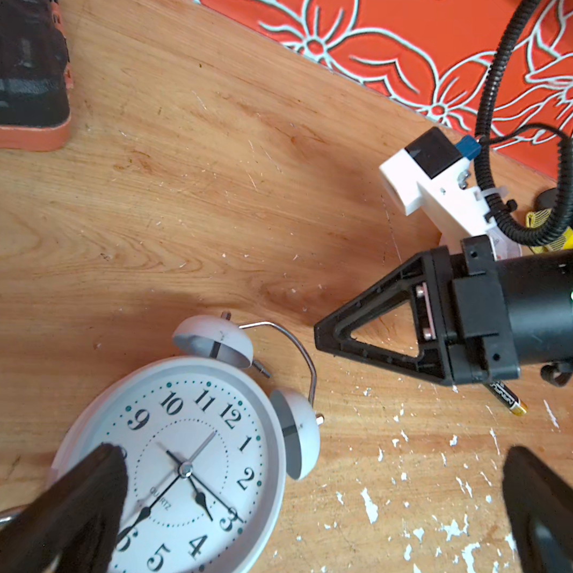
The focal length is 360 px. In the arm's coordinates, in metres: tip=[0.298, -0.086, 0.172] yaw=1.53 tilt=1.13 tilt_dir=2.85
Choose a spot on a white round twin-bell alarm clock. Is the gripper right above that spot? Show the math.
White round twin-bell alarm clock: at (186, 472)
Where the gripper would land: (218, 491)
Error right in the picture: about -0.016 m
Error up in the picture: about 0.007 m
Picture right, in the arm's axes = (cos(yaw), sin(yaw)) = (cos(1.53), sin(1.53)) = (0.041, 0.999)
Picture up, in the arm's axes = (-sin(yaw), cos(yaw)) = (-0.999, 0.041)
Move = error right * picture right + error up * picture up = -0.016 * (0.041, 0.999) + 0.007 * (-0.999, 0.041) = (-0.008, -0.016) m
Goal = tip + move = (0.298, -0.086) + (-0.008, -0.016) = (0.290, -0.102) m
Distance to move = sqrt((-0.008)^2 + (-0.016)^2) = 0.018 m
Lined up (within 0.02 m)? 0.018 < 0.02, so yes
